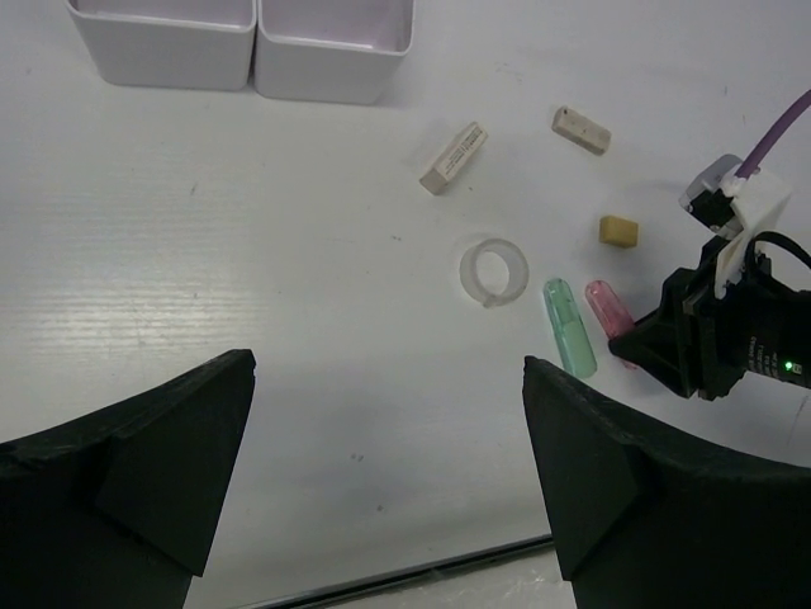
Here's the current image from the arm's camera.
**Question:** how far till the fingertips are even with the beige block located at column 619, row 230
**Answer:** Approx. 24.7 cm

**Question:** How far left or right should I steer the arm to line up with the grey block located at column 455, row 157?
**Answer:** 4.0 cm right

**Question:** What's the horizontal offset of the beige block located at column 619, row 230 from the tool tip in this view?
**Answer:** 19.0 cm right

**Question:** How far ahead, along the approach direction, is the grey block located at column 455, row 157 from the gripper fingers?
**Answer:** Approx. 23.3 cm

